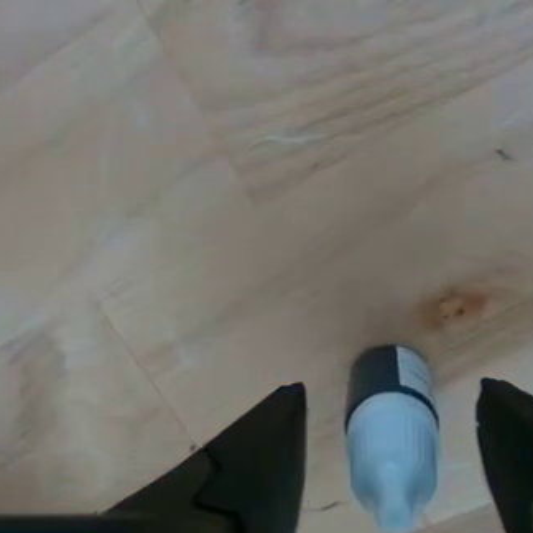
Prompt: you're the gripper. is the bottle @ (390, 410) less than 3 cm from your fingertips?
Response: Yes

